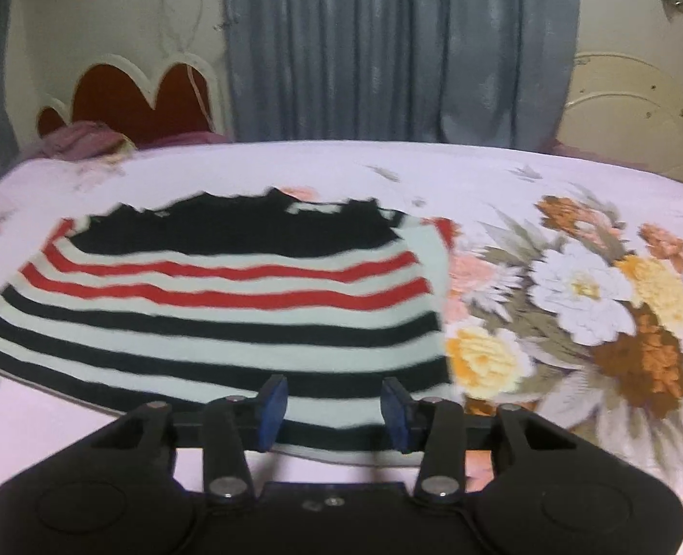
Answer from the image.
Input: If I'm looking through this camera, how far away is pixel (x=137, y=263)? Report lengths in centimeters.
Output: about 32.3 cm
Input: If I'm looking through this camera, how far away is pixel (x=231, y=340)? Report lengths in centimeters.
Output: about 24.3 cm
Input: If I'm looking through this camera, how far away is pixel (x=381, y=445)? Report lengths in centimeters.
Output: about 18.0 cm
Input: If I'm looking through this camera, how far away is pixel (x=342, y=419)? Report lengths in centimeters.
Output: about 19.4 cm
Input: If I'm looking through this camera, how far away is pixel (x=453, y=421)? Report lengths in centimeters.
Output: about 8.2 cm
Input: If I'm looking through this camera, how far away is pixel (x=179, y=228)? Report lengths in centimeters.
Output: about 37.5 cm
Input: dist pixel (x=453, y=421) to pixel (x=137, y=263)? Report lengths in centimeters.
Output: about 34.1 cm
